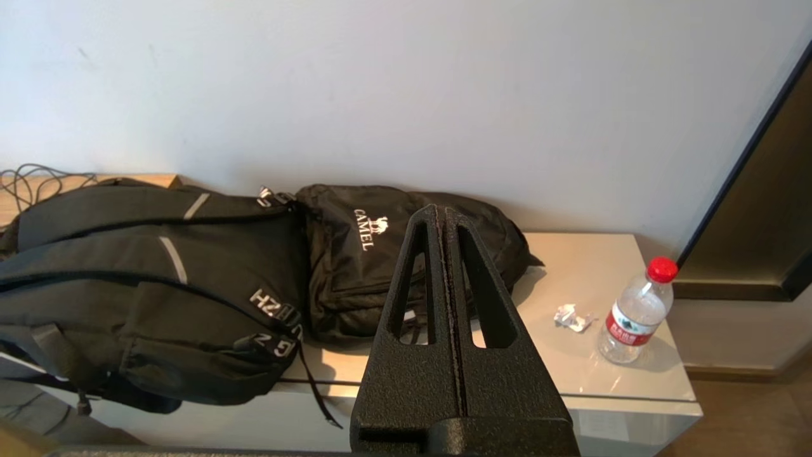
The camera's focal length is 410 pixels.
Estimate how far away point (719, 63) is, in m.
0.578
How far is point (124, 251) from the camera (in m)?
0.541
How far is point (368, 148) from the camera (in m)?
0.742
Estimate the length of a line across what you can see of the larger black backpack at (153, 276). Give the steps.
Physical size ~ 34.5 cm
Edge pixels: (152, 410), (154, 186)
Size in pixels = sqrt((154 - 152)**2 + (410 - 186)**2) = 224 px
